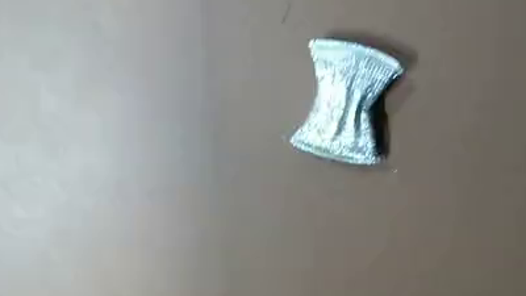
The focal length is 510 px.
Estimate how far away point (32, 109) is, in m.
0.547
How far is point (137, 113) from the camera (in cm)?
54.5
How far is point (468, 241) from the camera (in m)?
0.574
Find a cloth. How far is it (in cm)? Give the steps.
Position in the image: (347, 101)
Edge pixels: (334, 159), (360, 42)
Size in the image = √((360 − 334)² + (159 − 42)²) = 120 px
Physical size ≈ 12.1 cm
Distance from the camera = focal length × physical size ÷ size in the image = 510 × 12.1 ÷ 120 = 51.4 cm
